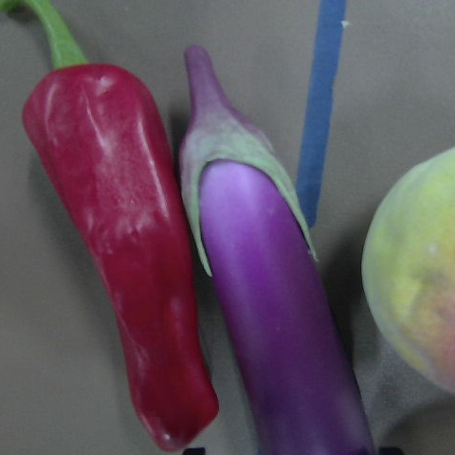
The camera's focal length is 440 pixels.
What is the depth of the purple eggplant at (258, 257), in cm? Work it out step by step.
Real size ≈ 3.6 cm
Endpoints: (208, 273), (310, 241)
Size in the image = √((310 − 208)² + (273 − 241)²) = 107 px
Distance = focal length × real size / size in the image = 440 × 3.6 / 107 = 14.8 cm
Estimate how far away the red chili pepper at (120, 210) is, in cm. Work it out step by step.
Real size ≈ 3.4 cm
Endpoints: (77, 228), (178, 188)
Size in the image = √((178 − 77)² + (228 − 188)²) = 109 px
Distance = focal length × real size / size in the image = 440 × 3.4 / 109 = 13.7 cm
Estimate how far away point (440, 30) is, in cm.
16.4
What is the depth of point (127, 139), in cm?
14.0
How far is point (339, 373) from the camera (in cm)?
13.9
